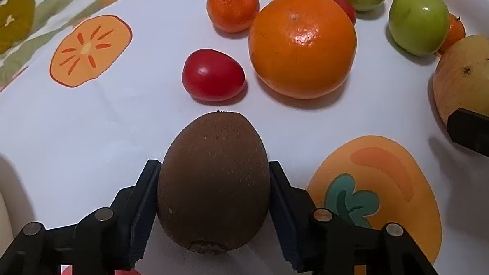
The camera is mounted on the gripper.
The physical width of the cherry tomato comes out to four centimetres.
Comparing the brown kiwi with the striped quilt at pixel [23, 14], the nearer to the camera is the brown kiwi.
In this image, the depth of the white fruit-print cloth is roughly fifteen centimetres.
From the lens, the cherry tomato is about fourteen centimetres away.
